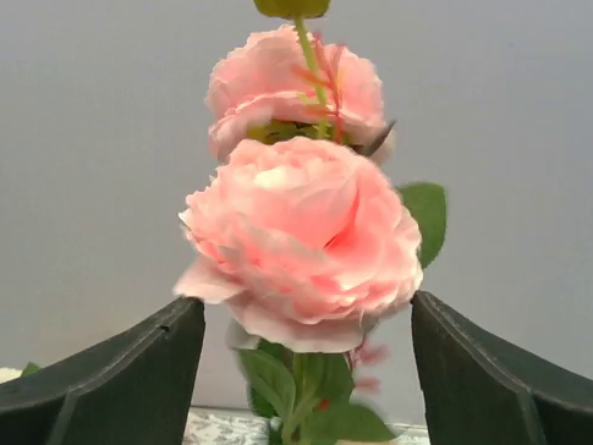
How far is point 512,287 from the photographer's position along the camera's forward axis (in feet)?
1.666

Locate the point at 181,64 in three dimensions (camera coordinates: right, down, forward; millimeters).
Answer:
(-108, -149, 462)

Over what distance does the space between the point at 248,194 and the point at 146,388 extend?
58 millimetres

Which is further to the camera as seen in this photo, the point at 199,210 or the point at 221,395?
the point at 221,395

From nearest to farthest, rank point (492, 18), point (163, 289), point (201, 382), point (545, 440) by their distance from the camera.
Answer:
point (545, 440) < point (492, 18) < point (163, 289) < point (201, 382)

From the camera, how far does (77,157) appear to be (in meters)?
0.509

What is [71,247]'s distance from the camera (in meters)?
0.551

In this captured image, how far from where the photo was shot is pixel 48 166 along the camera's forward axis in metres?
0.517

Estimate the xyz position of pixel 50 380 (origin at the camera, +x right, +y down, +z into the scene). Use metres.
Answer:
(-0.042, 0.027, 0.081)

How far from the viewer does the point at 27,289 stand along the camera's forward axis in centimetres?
57.8

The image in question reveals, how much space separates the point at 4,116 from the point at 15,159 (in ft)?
0.147

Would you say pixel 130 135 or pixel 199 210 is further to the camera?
pixel 130 135

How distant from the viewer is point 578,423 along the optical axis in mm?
54

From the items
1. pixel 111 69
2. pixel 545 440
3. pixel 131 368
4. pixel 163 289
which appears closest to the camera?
pixel 545 440

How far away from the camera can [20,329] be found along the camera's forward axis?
60.2 cm

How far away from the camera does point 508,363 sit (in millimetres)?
87

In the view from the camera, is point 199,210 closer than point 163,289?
Yes

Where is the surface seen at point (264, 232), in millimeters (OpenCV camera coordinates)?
(-8, 3, 128)

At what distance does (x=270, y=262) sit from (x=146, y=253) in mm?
446

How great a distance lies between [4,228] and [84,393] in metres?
0.564

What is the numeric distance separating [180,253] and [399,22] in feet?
1.066

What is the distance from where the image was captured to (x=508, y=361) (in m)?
0.088

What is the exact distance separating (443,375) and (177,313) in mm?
67
